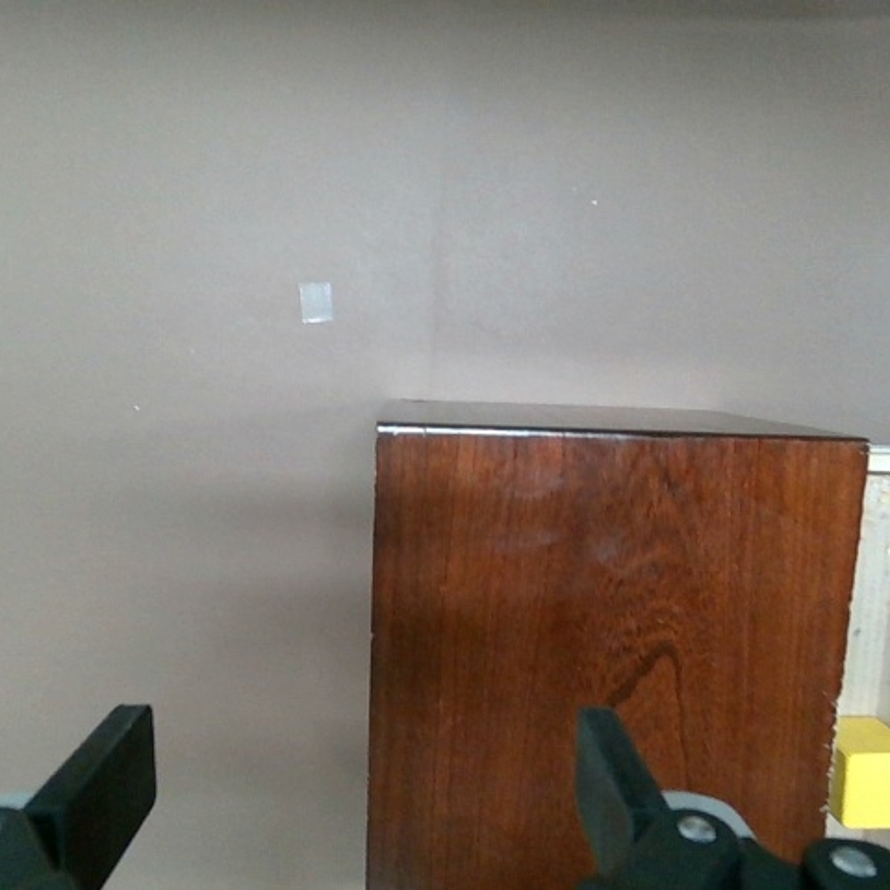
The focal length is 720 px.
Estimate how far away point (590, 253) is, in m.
0.559
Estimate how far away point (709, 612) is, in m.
0.379
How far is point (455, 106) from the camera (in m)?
0.545
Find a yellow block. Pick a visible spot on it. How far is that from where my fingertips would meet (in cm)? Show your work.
Where the fingertips would meet: at (366, 724), depth ≈ 16.4 cm
Yellow block: at (877, 783), depth ≈ 43.6 cm
Forward = object depth - fingertip depth = 43.6 - 16.4 = 27.2 cm
Right of the fingertips ≈ 29.6 cm
Down from the fingertips ≈ 14.0 cm
Distance = sqrt(forward^2 + right^2 + down^2) = sqrt(27.2^2 + 29.6^2 + 14.0^2) = 42.6 cm
